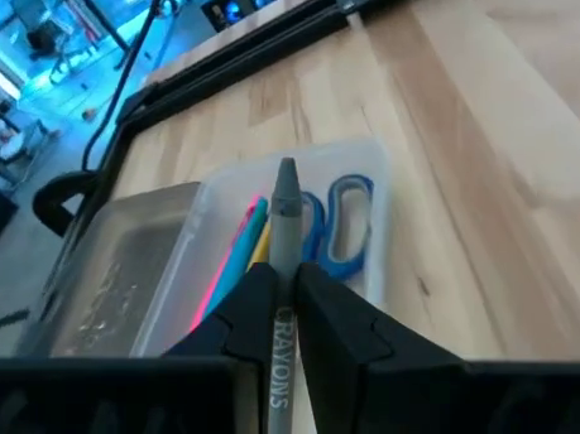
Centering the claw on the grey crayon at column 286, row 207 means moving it 2 millimetres to the left and 23 millimetres up.
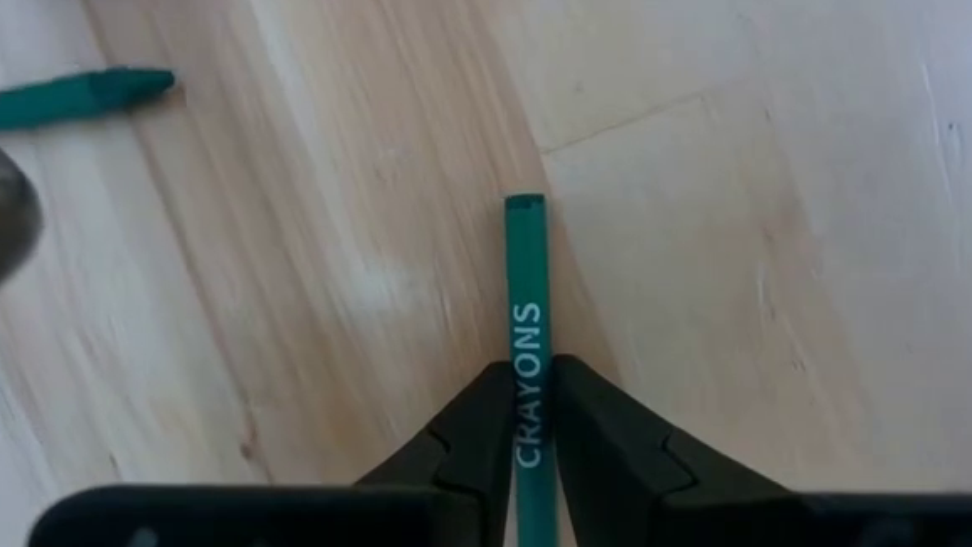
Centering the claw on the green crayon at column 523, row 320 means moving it 4 millimetres to the left and 18 millimetres up.
